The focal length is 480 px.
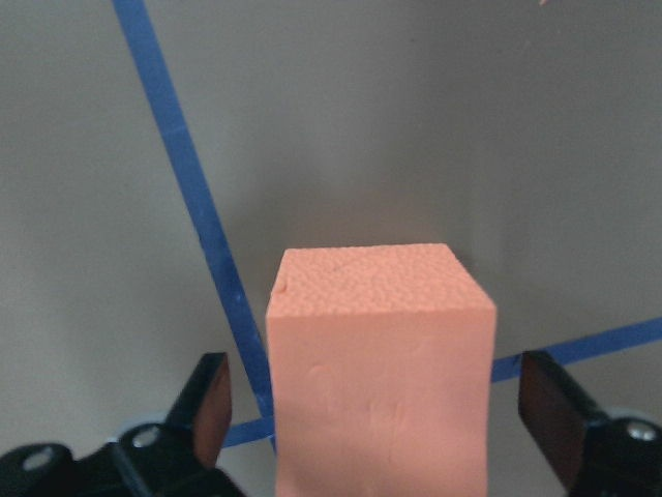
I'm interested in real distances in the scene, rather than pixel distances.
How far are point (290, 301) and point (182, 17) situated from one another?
0.095m

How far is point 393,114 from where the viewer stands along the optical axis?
15.5 centimetres

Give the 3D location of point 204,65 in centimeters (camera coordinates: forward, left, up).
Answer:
(15.0, 4.1, 5.7)

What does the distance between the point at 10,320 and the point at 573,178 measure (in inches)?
7.82

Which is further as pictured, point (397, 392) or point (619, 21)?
point (619, 21)

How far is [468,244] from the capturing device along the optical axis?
0.164m

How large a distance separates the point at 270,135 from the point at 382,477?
106mm

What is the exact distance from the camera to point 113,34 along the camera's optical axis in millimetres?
147

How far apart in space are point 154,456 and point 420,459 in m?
0.064

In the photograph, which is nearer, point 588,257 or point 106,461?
point 106,461

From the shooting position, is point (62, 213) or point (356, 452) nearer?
point (356, 452)

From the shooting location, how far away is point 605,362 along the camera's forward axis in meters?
0.175

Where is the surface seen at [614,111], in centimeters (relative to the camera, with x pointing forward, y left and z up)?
(15.6, -9.2, 4.5)

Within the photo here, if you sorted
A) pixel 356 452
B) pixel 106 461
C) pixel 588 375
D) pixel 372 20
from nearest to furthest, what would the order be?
1. pixel 106 461
2. pixel 356 452
3. pixel 372 20
4. pixel 588 375

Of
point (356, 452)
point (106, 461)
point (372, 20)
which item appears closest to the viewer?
point (106, 461)

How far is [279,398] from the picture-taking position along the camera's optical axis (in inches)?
4.65

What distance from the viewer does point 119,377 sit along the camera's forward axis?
171mm

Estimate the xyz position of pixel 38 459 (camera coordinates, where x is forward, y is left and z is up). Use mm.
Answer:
(92, 58, -41)

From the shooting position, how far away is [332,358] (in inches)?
4.58

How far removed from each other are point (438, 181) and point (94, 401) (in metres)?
0.145

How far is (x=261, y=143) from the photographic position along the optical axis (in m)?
0.155

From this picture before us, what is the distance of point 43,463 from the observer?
91mm

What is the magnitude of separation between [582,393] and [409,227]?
0.238 ft
